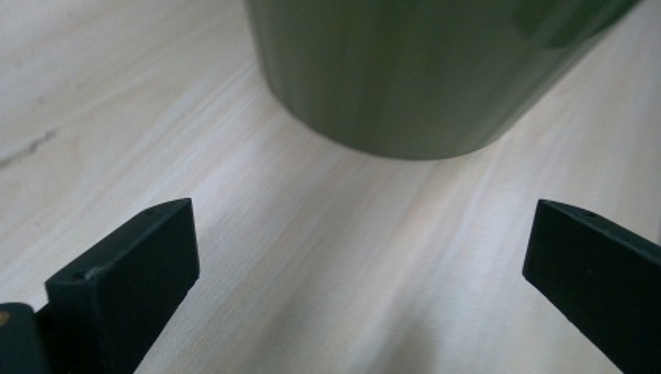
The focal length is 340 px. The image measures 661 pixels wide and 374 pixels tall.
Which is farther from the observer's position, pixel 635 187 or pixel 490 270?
pixel 635 187

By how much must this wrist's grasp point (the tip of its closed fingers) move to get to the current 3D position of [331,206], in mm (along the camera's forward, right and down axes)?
(42, -10, 3)

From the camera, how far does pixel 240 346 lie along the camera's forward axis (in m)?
0.125

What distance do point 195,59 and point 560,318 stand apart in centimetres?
22.0

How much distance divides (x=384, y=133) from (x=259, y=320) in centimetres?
9.4

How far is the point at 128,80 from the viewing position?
0.181 meters

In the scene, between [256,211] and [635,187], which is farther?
[635,187]

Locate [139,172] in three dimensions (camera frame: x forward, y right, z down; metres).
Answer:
(0.155, -0.087, -0.006)

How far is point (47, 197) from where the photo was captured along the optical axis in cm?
14.6

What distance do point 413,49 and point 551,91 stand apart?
0.142 metres

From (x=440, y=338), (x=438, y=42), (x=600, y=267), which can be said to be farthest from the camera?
(x=440, y=338)

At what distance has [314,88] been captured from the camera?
0.145 meters

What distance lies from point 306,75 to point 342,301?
9.4cm

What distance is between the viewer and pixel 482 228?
0.156 m

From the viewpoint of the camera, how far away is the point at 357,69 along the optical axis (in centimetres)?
12.4

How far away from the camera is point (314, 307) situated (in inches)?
5.25

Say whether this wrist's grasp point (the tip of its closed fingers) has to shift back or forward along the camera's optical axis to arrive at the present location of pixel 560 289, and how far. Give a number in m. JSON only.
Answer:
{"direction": "back", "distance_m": 0.035}

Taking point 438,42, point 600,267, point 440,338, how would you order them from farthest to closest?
point 440,338 → point 438,42 → point 600,267

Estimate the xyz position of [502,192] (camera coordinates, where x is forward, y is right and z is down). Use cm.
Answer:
(16.6, 8.6, 0.3)

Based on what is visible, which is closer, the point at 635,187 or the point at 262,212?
the point at 262,212

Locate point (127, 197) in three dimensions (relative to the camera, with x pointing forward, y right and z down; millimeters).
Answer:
(149, -89, 5)

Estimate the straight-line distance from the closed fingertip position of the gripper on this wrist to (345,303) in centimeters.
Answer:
4.6

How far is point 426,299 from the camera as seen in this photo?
5.45 inches

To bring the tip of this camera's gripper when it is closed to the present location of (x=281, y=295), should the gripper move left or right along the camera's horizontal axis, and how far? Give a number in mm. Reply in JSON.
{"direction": "left", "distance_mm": 30}

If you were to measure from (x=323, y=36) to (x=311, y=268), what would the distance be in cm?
9.0

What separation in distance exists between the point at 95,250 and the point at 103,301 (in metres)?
0.012

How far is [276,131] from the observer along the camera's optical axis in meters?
0.172
